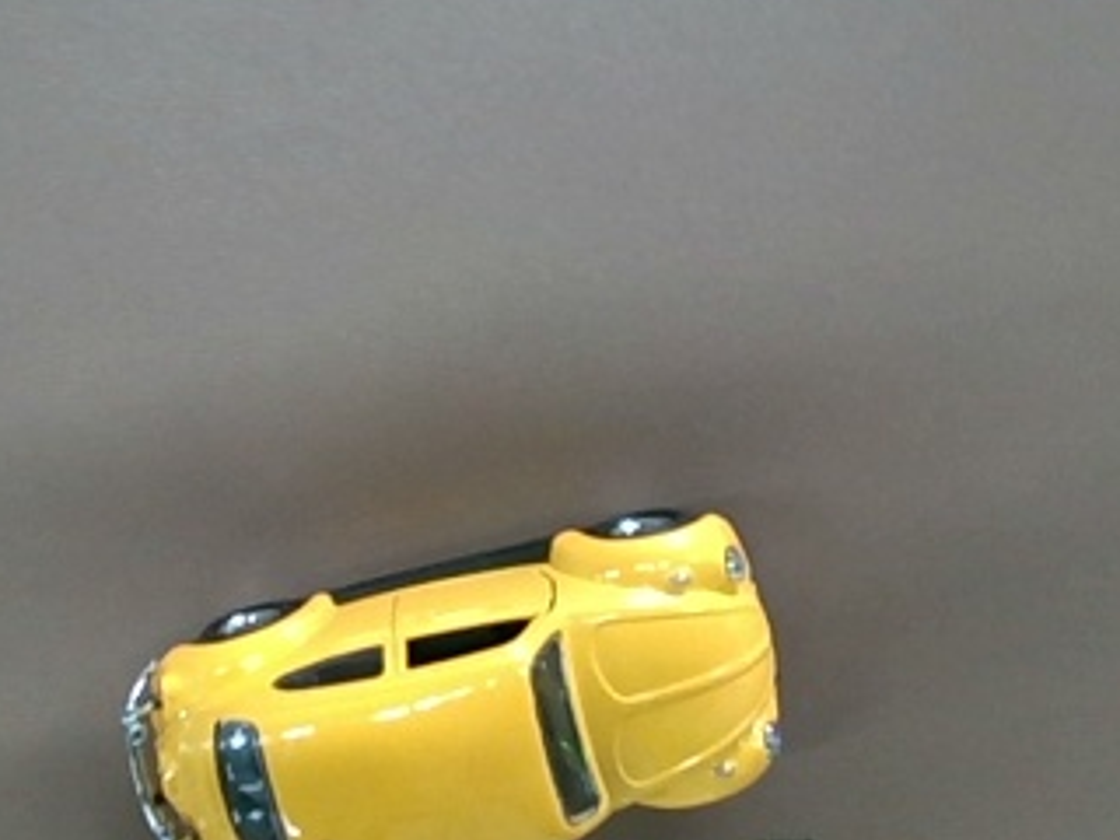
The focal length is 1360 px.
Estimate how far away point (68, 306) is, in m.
0.23
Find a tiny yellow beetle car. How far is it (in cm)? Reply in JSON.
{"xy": [418, 726], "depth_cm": 20.7}
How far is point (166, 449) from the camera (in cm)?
23.4
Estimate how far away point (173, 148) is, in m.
0.23
